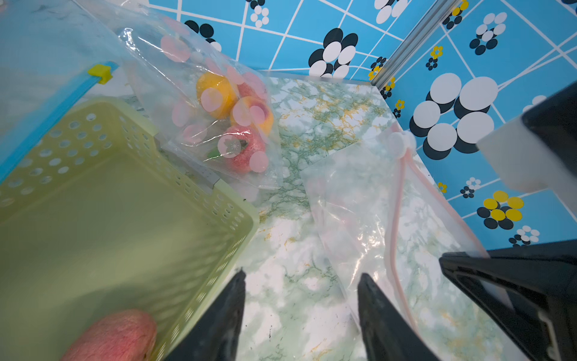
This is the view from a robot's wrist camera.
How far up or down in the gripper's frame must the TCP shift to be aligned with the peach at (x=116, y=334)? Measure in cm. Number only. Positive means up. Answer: -10
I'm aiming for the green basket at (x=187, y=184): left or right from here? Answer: left
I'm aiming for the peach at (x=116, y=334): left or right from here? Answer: left
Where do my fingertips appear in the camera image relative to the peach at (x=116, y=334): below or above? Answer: above
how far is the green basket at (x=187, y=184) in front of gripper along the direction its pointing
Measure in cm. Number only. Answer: 16
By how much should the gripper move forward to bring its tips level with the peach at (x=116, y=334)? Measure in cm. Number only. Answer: 3
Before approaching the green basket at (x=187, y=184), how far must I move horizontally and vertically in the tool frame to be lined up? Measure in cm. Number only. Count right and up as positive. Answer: [-14, -4]
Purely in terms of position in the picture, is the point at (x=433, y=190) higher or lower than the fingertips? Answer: higher
